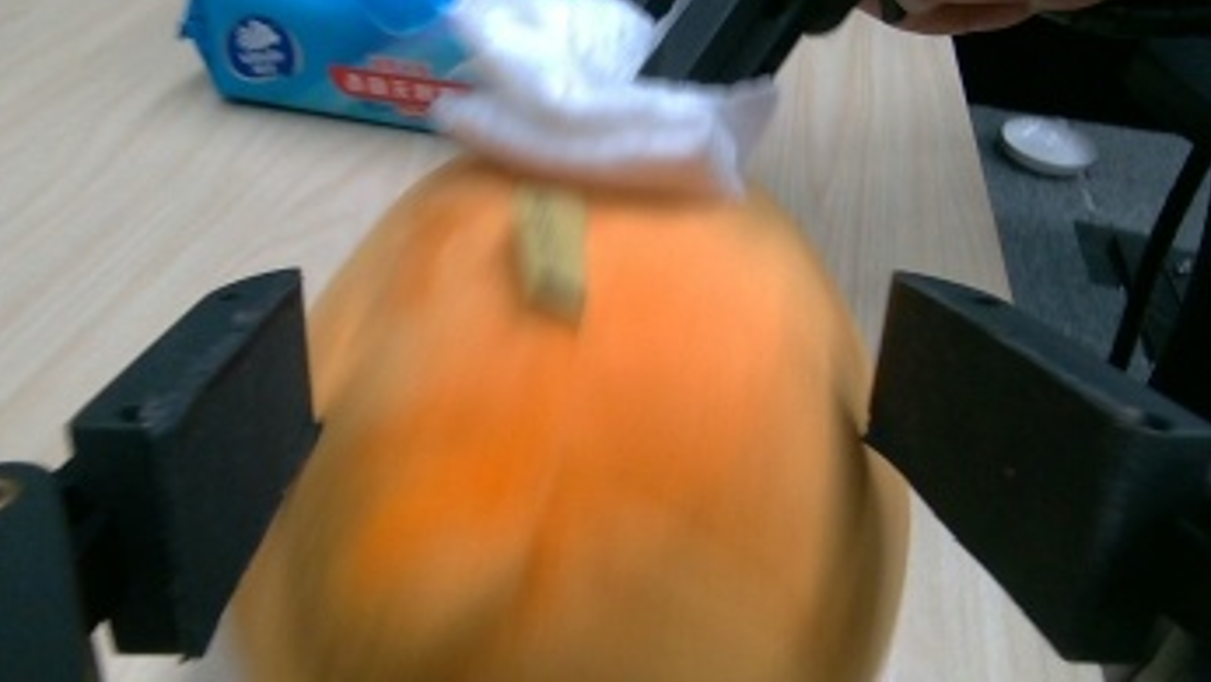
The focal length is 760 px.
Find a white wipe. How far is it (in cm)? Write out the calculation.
Position in the image: (565, 113)
Edge pixels: (468, 63), (768, 119)
Size in pixels = √((768 − 468)² + (119 − 63)²) = 305 px
Real size ≈ 4.8 cm
Distance from the camera = focal length × real size ÷ size in pixels = 760 × 4.8 ÷ 305 = 12.0 cm
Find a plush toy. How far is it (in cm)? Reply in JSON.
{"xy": [593, 501], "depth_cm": 9.6}
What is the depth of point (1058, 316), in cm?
116.7
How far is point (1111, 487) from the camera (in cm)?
6.4
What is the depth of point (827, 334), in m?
0.102
